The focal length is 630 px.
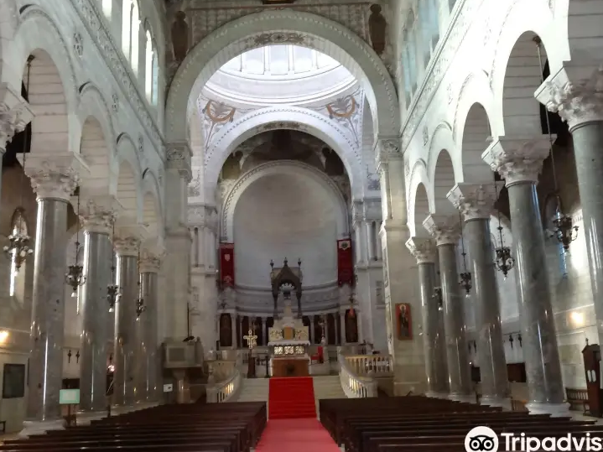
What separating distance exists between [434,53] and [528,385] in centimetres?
971

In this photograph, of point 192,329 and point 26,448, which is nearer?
point 26,448

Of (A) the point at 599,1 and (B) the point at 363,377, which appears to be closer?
(A) the point at 599,1

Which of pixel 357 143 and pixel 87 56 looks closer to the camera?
pixel 87 56

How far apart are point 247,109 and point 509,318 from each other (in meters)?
17.6

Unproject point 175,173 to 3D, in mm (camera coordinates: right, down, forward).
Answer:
(-4601, -1932, 22762)

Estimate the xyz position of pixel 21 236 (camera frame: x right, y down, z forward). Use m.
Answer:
(-5.83, 0.21, 12.82)

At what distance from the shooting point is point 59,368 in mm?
11815

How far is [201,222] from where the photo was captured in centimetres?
3449

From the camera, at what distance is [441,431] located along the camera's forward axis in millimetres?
8115

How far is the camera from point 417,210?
2142 centimetres

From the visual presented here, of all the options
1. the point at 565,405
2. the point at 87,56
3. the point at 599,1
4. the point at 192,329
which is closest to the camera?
the point at 599,1

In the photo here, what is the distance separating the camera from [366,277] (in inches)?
1340

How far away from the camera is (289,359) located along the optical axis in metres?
27.5

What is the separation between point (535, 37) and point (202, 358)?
1461 centimetres

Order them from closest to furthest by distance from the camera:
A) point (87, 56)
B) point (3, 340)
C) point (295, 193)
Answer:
point (87, 56), point (3, 340), point (295, 193)

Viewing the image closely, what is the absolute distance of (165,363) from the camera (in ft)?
67.1

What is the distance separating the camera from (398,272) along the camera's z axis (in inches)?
889

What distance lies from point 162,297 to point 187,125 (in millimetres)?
6503

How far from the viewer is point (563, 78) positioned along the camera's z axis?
980 centimetres

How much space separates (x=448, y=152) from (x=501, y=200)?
725 cm

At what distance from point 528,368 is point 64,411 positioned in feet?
55.5

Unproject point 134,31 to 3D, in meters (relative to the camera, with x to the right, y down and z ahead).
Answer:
(-5.10, -5.94, 18.99)
